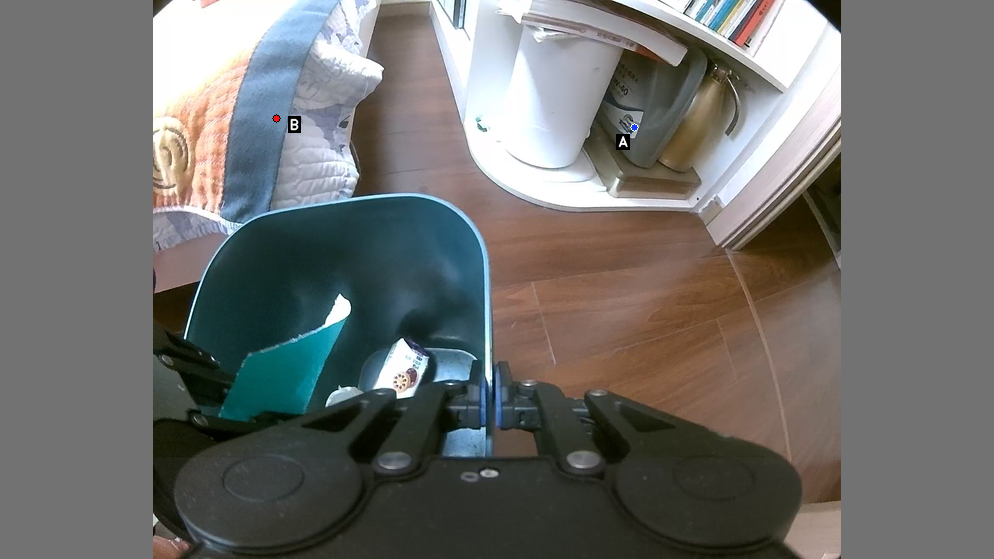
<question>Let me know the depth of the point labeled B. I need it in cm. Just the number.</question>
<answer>15.3</answer>
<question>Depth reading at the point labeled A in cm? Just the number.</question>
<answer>48.1</answer>
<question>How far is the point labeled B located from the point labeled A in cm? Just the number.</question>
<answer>55.9</answer>
